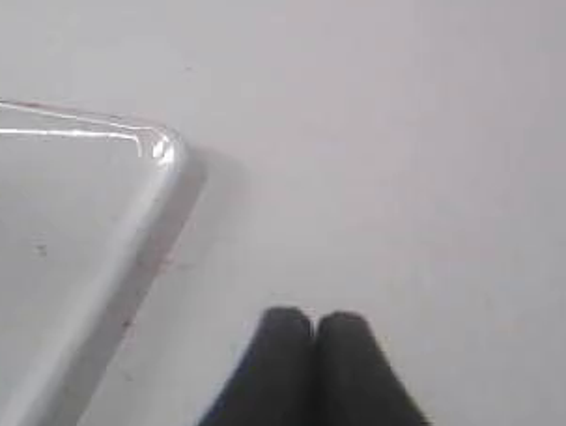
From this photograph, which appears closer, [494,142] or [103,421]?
[103,421]

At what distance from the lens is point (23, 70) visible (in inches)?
19.94

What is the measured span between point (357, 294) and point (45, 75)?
0.235 meters

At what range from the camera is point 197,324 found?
1.168ft

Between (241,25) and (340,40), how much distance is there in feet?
0.204

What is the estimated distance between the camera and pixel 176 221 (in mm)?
405

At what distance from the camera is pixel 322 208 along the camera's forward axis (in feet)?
1.347

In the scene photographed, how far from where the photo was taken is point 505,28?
0.540 meters

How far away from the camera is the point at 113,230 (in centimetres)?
40.0

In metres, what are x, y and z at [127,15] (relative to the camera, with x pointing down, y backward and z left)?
(-0.120, -0.558, 0.095)

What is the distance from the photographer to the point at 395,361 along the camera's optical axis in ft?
1.111

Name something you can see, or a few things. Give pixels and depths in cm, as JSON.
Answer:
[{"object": "tray", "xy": [120, 228], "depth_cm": 40.1}]

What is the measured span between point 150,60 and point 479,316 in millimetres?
252

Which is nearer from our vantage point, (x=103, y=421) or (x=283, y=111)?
(x=103, y=421)

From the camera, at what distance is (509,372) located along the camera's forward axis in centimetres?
33.5

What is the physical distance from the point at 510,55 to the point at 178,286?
251 mm

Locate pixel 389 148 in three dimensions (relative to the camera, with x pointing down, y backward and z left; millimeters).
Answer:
(-31, -445, -52)

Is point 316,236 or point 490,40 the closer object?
point 316,236
